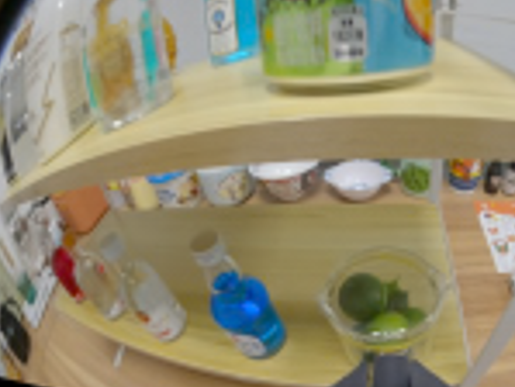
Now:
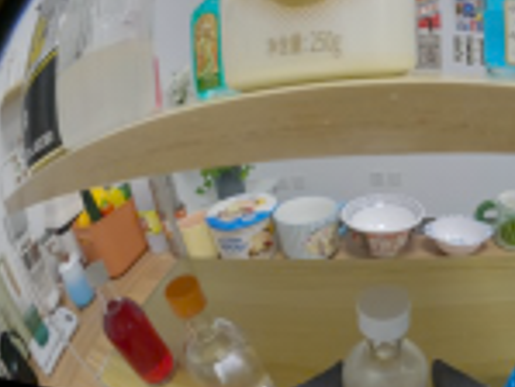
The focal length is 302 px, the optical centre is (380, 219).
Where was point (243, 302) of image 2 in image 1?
[132, 242]
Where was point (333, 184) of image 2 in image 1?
hidden
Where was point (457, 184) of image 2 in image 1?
hidden
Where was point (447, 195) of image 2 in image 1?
hidden
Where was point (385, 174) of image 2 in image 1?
hidden
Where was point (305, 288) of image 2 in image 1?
[167, 230]
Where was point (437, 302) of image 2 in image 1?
[240, 243]
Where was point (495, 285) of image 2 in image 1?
[296, 232]
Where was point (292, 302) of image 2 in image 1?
[156, 240]
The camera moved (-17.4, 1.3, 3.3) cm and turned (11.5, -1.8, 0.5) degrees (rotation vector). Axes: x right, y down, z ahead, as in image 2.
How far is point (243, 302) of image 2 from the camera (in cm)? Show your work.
In image 1: (132, 242)
Lens distortion: too large to triangulate
Depth by eye ≈ 23.9 cm
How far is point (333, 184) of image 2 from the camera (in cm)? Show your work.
In image 1: hidden, so can't triangulate
Depth by eye ≈ 201.3 cm
